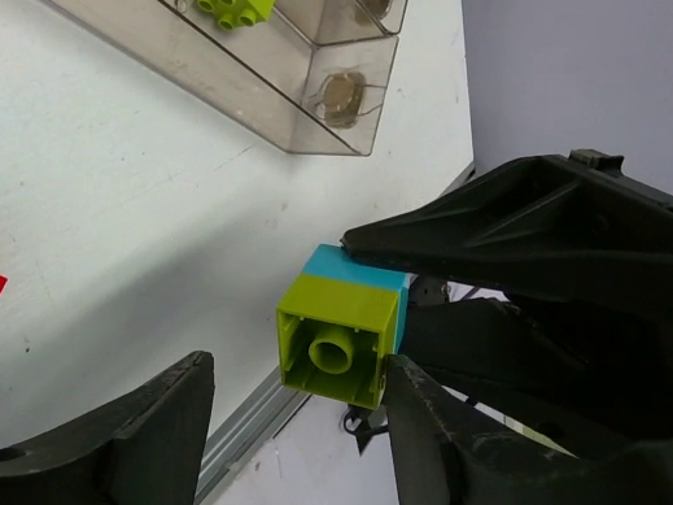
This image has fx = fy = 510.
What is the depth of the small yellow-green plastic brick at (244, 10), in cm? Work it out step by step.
Actual span: about 3.9 cm
Edge pixels: (201, 10), (271, 10)
Span in pixels = 271 - 201 = 70 px
Distance from the camera = focal length * actual span / span in pixels = 510 * 3.9 / 70 = 28.4 cm
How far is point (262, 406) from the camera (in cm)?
38.6
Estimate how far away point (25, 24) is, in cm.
21.7
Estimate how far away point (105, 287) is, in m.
0.268
